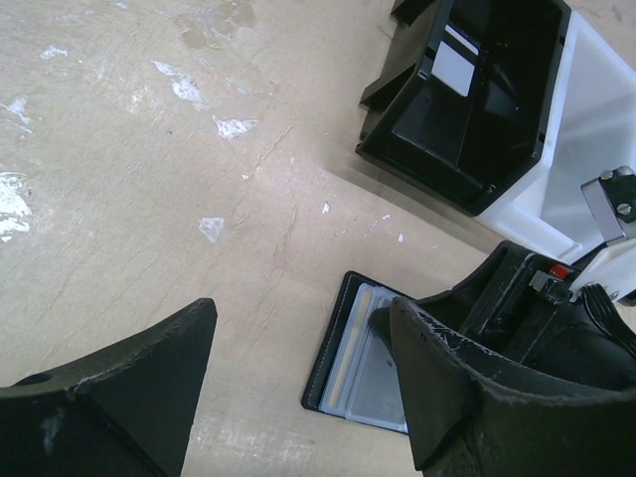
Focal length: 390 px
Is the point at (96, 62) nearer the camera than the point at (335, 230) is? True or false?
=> True
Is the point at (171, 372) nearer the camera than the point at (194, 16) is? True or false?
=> True
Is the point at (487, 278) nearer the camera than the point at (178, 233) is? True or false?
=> True
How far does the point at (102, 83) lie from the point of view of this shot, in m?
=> 0.230
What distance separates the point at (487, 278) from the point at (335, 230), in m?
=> 0.122
